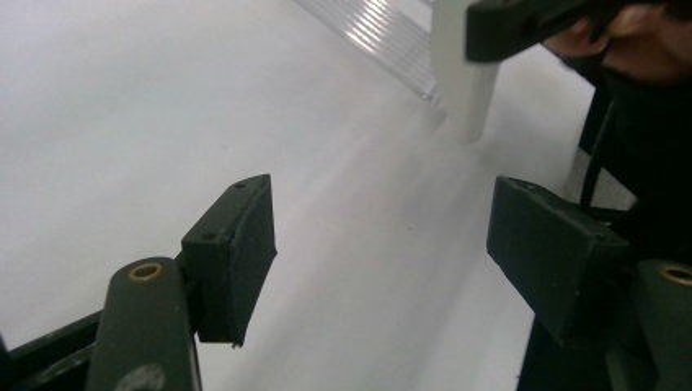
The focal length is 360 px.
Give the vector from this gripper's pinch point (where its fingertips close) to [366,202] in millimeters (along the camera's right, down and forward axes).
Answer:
(5, 3, 144)

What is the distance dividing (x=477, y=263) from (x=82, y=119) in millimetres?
279

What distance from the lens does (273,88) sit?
27.2 cm

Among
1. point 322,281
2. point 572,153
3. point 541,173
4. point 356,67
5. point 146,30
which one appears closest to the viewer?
point 322,281

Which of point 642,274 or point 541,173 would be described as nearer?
point 642,274

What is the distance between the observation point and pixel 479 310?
248 mm

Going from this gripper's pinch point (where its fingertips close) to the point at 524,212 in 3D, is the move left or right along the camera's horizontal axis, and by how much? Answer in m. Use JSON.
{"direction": "right", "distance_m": 0.036}

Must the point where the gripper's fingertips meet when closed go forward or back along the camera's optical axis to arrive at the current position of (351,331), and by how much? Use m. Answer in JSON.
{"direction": "forward", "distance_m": 0.099}

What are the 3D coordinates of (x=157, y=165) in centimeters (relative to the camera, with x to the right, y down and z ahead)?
(-11.4, -1.8, 21.4)

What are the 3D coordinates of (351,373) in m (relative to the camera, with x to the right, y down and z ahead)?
(0.003, 0.101, 0.199)

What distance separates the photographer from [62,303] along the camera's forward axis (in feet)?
0.549

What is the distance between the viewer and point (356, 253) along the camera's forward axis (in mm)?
234

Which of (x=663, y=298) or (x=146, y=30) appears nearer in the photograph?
(x=663, y=298)

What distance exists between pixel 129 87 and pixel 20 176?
8.2 cm

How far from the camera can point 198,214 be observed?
209mm

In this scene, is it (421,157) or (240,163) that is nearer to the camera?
(240,163)

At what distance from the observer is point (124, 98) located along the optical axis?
226 mm

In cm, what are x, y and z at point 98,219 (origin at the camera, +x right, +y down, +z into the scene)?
(-13.3, 1.3, 18.9)

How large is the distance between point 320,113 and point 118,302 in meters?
0.233

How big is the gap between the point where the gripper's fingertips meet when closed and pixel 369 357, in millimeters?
133

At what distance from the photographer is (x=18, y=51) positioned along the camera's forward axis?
21.6 centimetres

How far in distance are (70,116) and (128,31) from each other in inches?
3.17

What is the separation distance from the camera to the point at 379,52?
333mm

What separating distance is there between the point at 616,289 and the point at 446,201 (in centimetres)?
21.5

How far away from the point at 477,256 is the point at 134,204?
233 mm

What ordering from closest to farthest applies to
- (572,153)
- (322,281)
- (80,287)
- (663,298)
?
1. (663,298)
2. (80,287)
3. (322,281)
4. (572,153)

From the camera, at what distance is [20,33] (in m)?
0.221
